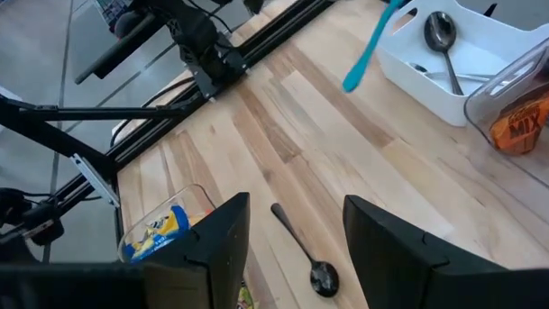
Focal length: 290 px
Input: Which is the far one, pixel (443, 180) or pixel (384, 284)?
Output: Pixel (443, 180)
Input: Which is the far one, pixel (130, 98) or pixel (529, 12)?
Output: Pixel (130, 98)
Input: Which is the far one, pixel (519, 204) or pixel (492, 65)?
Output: Pixel (492, 65)
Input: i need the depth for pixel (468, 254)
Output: 6.3 cm
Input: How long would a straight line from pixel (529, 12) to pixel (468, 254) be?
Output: 105.4 cm
